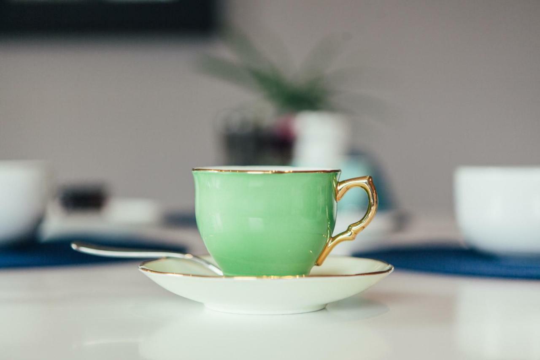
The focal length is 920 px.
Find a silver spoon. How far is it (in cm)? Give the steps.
Position in the image: (139, 254)
Opposite edges: (71, 245), (222, 271)
Apparent size = sqrt((222 - 71)^2 + (271 - 245)^2) = 153 px
Real size: about 9.3 cm
Distance from the camera = focal length * real size / apparent size = 920 * 9.3 / 153 = 55.9 cm
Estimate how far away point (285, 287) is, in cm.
46.1
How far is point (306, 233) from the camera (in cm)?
51.5
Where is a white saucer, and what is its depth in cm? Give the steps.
Position in the image: (268, 288)
Opposite edges: (141, 271), (391, 271)
Apparent size = 391 - 141 = 250 px
Real size: about 12.9 cm
Distance from the camera = focal length * real size / apparent size = 920 * 12.9 / 250 = 47.5 cm
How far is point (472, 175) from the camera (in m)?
0.65
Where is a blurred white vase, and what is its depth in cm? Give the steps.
Position in the image: (320, 139)
Opposite edges: (307, 166), (333, 112)
Apparent size = sqrt((333 - 307)^2 + (166 - 112)^2) = 60 px
Real size: about 8.6 cm
Distance from the camera = focal length * real size / apparent size = 920 * 8.6 / 60 = 131.9 cm
